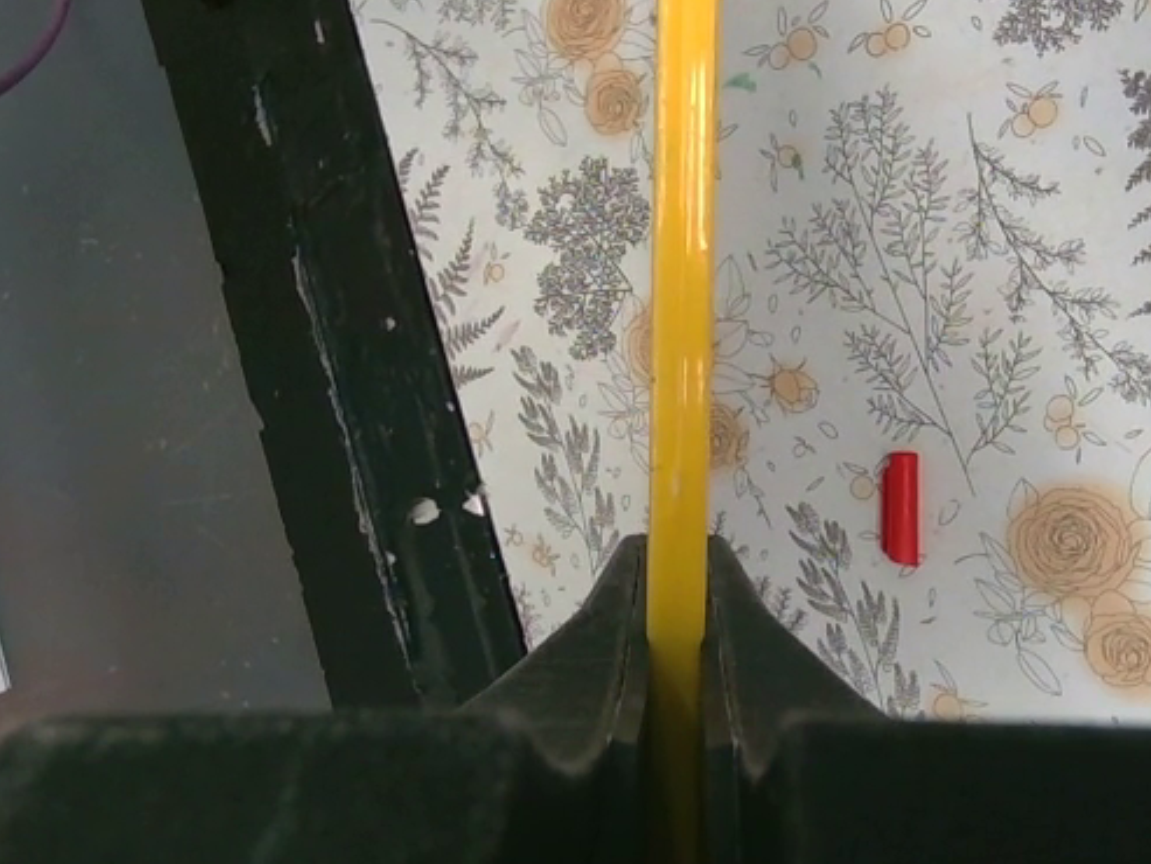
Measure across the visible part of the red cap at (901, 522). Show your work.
Physical size ≈ 4.3 cm
Edge pixels: (901, 451), (901, 566)
Size in pixels = 566 − 451 = 115 px
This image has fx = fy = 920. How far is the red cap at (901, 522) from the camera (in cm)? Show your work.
Distance = focal length × physical size ÷ size in pixels = 920 × 4.3 ÷ 115 = 34.4 cm
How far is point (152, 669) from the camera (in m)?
0.513
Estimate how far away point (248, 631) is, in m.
0.482
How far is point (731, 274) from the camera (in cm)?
36.9
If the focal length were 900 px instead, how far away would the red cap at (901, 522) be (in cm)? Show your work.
Distance = focal length × physical size ÷ size in pixels = 900 × 4.3 ÷ 115 = 33.7 cm
